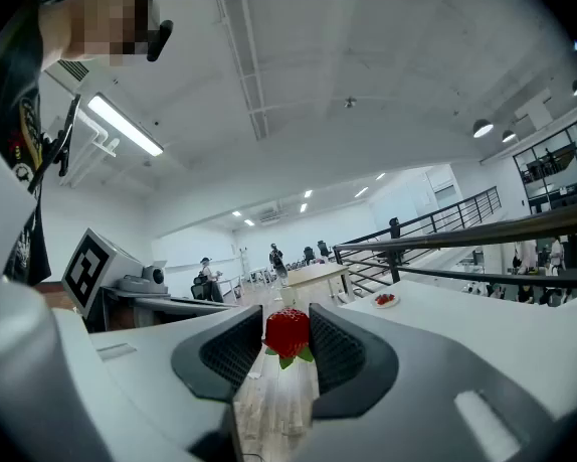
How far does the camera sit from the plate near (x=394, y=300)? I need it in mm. 643 millimeters.
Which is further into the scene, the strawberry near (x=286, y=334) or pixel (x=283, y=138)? pixel (x=283, y=138)
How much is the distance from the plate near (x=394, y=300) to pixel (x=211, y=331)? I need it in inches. Best guess: 34.6 inches.
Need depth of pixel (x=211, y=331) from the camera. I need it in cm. 5.6 centimeters from the camera.
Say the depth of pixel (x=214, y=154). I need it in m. Looks like 2.733 meters.
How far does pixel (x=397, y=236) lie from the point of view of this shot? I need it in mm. The depth is 2917 millimeters.
